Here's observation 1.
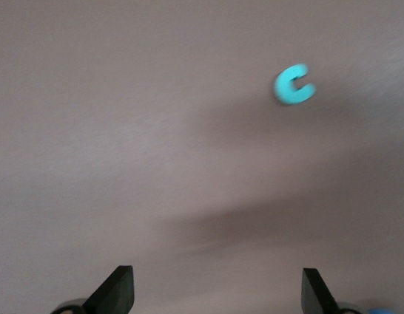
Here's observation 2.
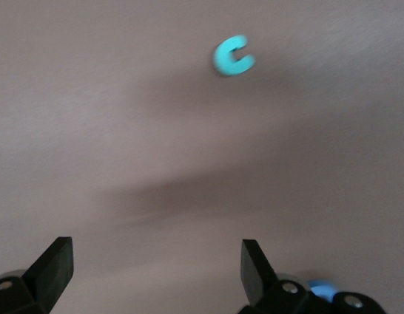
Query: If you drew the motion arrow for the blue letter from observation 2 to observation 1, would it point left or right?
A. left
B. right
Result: B.
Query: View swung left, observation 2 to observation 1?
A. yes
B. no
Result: A.
